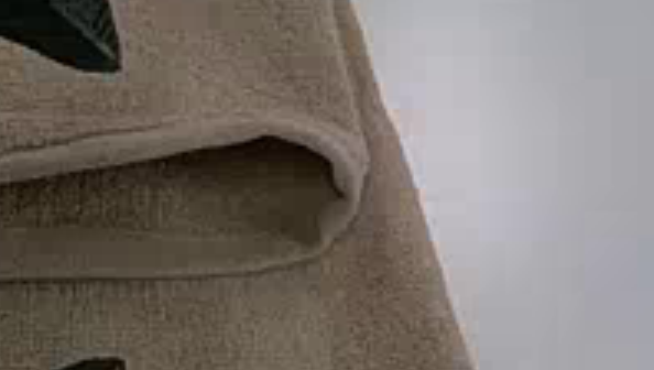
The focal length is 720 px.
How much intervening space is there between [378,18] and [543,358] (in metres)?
0.177

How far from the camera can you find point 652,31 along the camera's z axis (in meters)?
0.416

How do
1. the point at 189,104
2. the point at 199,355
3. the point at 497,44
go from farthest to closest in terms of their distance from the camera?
1. the point at 497,44
2. the point at 189,104
3. the point at 199,355

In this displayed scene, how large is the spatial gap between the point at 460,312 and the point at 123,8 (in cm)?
16.6

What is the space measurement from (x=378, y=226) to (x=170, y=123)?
7.7 centimetres

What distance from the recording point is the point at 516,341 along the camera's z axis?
25.2 cm

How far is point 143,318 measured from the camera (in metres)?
0.213

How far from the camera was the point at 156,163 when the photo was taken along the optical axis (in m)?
0.240

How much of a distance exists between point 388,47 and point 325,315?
0.150 m

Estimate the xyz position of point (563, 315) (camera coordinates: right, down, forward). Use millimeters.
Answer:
(90, 50, 265)

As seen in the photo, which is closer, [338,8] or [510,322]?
[510,322]

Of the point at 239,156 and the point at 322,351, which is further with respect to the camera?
the point at 239,156

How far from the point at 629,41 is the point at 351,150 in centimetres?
24.3

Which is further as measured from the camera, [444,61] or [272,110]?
[444,61]

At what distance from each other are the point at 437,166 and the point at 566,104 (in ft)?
0.313

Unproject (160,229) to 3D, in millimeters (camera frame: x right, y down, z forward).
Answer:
(-51, 14, 229)

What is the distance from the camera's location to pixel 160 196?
9.26 inches

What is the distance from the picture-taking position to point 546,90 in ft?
1.146

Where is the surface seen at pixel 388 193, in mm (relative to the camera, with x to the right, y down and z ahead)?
(22, 3, 257)

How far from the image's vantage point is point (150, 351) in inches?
8.17

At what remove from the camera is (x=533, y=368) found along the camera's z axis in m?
0.247

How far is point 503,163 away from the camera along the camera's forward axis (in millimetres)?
307

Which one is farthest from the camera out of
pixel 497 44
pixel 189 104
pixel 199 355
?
pixel 497 44
